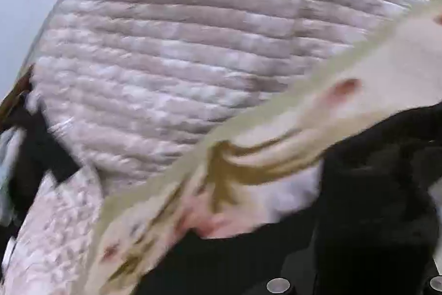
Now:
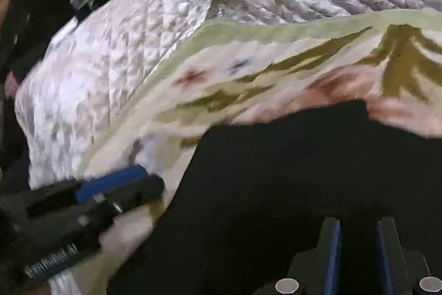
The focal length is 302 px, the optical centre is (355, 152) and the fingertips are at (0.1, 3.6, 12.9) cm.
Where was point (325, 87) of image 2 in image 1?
[178, 226]
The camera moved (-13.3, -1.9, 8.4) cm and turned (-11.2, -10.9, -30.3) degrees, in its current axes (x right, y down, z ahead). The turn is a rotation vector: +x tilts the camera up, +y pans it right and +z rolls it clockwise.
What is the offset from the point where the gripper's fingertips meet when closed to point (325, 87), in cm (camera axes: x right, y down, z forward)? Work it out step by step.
In image 1: (178, 226)
Lens distortion: too large to triangulate
Estimated depth ≈ 28.5 cm
Right of the camera ≈ -3.0 cm
Down from the camera ≈ -6.2 cm
Offset = (right, down, depth) - fingertips = (-3.0, -6.2, 28.5) - (0.1, 3.6, 12.9) = (-3.1, -9.8, 15.6) cm
Between the fingers? no
